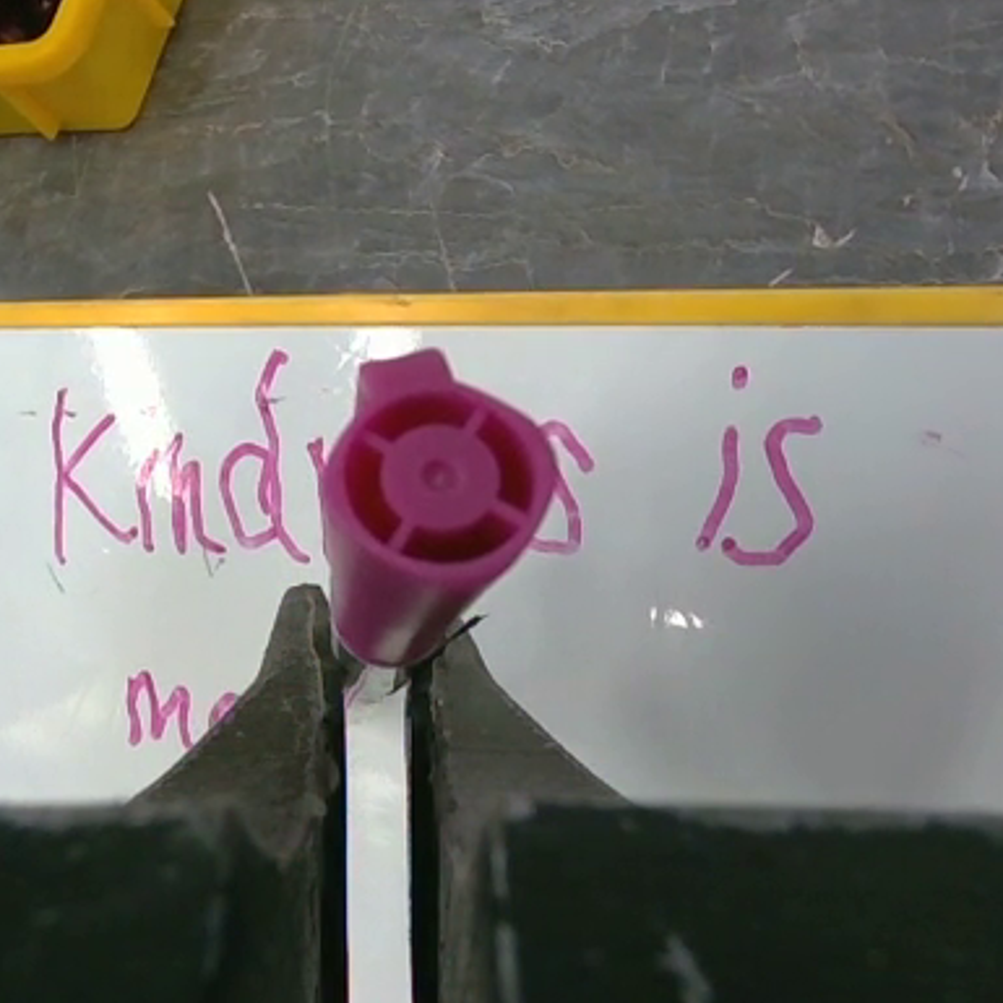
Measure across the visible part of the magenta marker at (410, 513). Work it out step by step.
Actual size ≈ 1.3 cm
Edges: (332, 456), (496, 577)
Apparent size = √((496 - 332)² + (577 - 456)²) = 204 px
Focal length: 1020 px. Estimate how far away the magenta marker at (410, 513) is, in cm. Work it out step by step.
Distance from the camera = focal length × actual size / apparent size = 1020 × 1.3 / 204 = 6.5 cm
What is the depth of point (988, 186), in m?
0.30
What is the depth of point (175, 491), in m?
0.22
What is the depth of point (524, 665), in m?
0.19
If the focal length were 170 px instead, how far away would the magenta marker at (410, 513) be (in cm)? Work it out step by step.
Distance from the camera = focal length × actual size / apparent size = 170 × 1.3 / 204 = 1.1 cm
